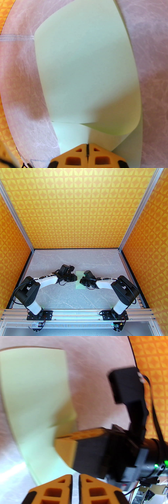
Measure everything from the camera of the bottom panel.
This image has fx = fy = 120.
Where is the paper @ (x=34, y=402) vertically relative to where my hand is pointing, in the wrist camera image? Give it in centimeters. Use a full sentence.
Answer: The gripper-frame vertical offset from the gripper line to the paper @ (x=34, y=402) comes out to 3.6 cm up.
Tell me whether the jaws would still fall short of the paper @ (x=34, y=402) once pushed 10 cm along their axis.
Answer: no
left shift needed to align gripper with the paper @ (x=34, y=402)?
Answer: yes
